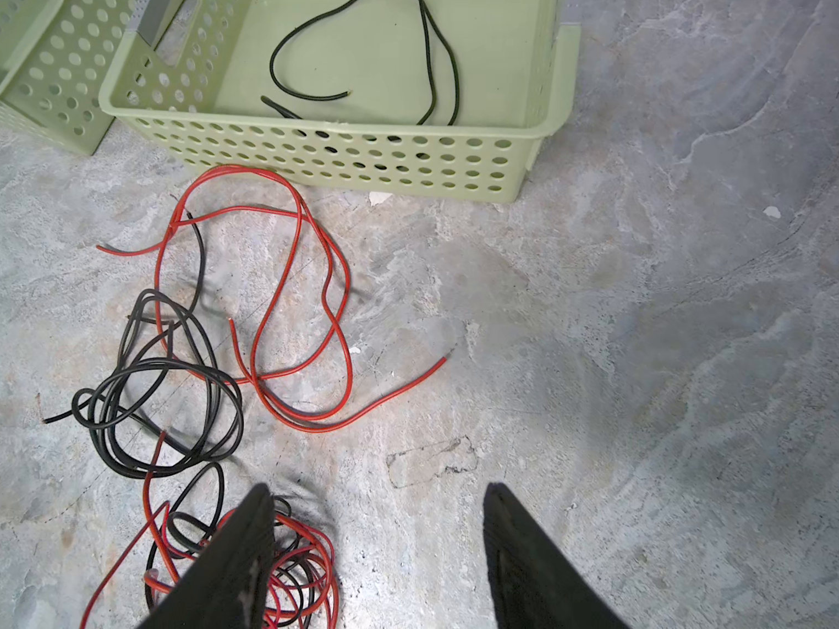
left/right + up/down from the tool axis to the pale green rectangular basket near <507, 13>
(Unit: m) -> Just 0.109 m right and 0.146 m up.
How far does the TCP still need to travel forward to reach the level of the pale green rectangular basket near <507, 13>? (Unit: m) -> About 0.311 m along the axis.
